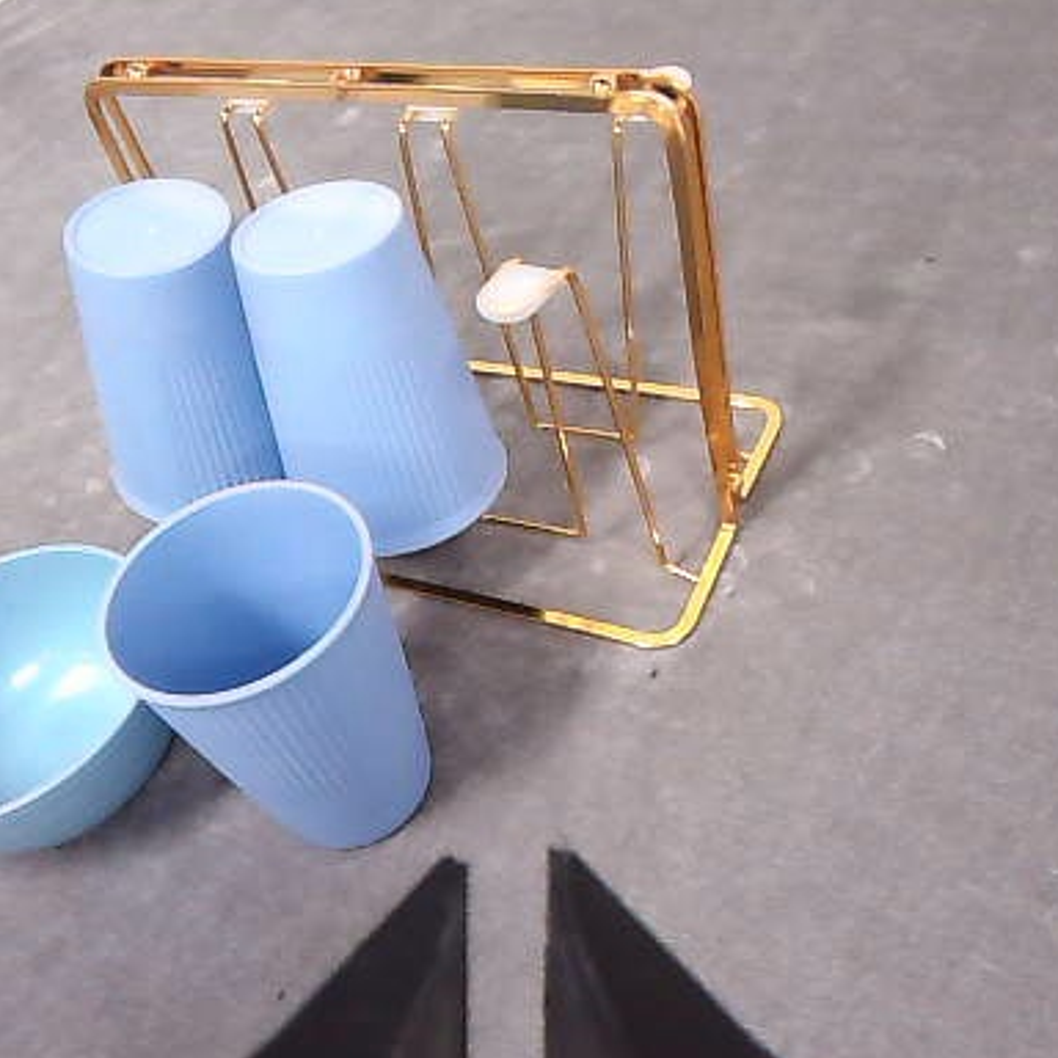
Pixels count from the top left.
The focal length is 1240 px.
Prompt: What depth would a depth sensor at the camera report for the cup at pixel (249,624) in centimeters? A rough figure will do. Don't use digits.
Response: Thirty-nine centimetres.

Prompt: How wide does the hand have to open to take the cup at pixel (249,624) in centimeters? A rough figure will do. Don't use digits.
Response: Seven centimetres.

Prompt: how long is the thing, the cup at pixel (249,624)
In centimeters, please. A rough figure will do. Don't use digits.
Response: Twelve centimetres.

